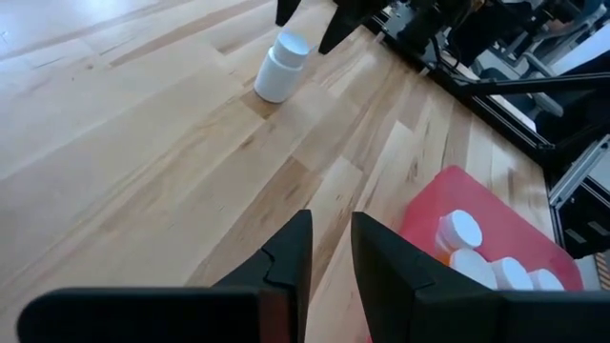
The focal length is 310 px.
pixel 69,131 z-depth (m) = 0.235
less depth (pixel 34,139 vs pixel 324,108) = pixel 34,139
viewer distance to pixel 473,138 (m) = 0.543
